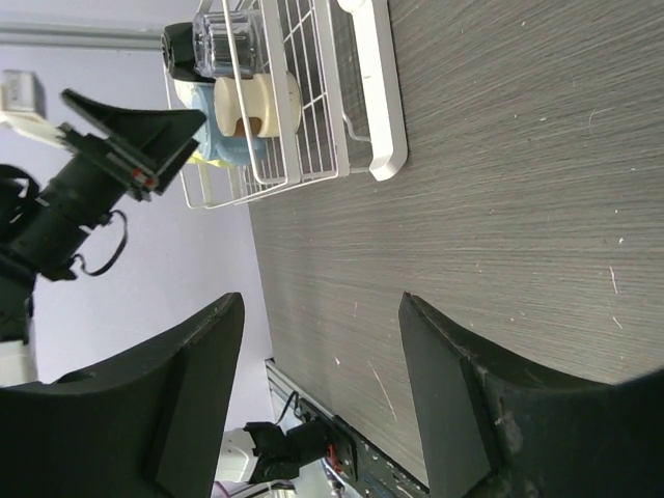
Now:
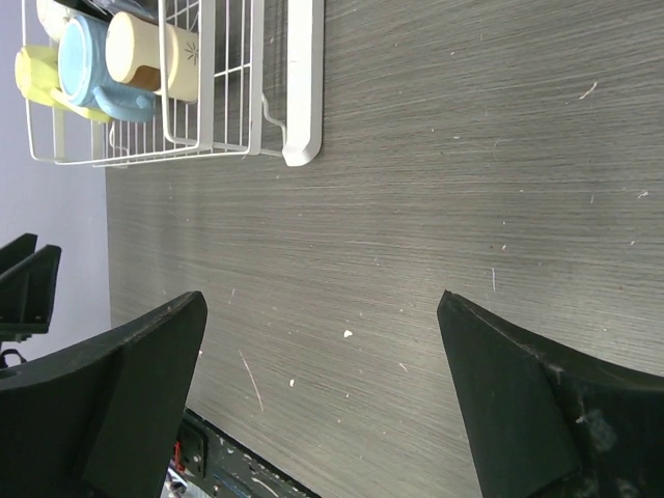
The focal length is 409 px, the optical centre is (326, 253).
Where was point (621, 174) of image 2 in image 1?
out of view
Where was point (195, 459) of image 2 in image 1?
[346, 462]
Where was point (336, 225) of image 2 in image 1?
[434, 233]
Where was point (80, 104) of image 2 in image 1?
[209, 159]
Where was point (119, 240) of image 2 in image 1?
[266, 263]
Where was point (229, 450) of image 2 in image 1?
[374, 457]
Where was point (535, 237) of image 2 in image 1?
[662, 224]
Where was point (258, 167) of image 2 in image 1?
[358, 184]
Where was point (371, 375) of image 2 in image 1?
hidden
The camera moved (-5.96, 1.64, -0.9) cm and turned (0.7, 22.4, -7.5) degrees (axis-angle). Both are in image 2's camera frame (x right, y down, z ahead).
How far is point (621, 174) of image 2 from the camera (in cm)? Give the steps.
In image 1: out of view, so can't triangulate
Depth by eye ~ 24.6 cm
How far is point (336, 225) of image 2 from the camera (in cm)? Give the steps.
In image 1: (434, 233)
Lens distortion: small
With the camera's turn undone = (434, 233) rotated by (-0.7, -22.4, 7.5) degrees = (273, 242)
Disparity in x = 273 - 336 = -63 px
Pixels from centre = 273 - 326 = -53 px
Depth = (focal length * move right - pixels from centre * move ahead) / disparity = (409 * (-5.96) - (-53) * (-0.9)) / (-63) = (-2437.64 - 47.7) / (-63) = -2485.34 / (-63) = 39.4 cm
